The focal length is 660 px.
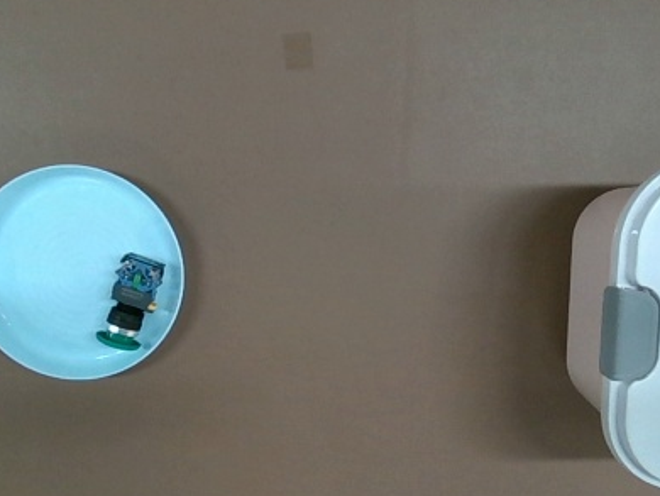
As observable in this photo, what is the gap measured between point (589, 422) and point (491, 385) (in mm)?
103

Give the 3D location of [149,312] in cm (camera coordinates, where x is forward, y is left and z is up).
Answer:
(56.0, 15.5, -5.6)

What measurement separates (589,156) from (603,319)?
192 millimetres

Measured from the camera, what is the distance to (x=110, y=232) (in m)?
0.57

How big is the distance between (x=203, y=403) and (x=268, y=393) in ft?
0.19

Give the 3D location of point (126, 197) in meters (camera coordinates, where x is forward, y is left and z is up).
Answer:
(0.561, 0.175, 0.043)

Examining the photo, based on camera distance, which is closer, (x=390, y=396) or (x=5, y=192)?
(x=5, y=192)

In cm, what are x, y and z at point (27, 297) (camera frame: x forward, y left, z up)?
(56.7, 26.5, -4.3)

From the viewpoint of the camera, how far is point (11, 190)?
1.794 ft

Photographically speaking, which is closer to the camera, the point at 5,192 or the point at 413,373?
the point at 5,192

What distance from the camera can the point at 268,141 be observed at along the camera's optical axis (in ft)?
1.87

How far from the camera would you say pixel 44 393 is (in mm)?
580

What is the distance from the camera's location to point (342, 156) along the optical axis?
0.57 meters

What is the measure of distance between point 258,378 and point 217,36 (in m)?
0.30

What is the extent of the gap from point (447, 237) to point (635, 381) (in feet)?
0.66

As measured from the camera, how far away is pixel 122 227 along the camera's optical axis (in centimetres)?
56.6

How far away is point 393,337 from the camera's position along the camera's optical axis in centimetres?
59.4

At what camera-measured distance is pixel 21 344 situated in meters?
0.57

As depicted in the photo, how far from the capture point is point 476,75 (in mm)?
574

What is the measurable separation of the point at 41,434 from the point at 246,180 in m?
0.30

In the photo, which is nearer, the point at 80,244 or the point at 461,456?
the point at 80,244
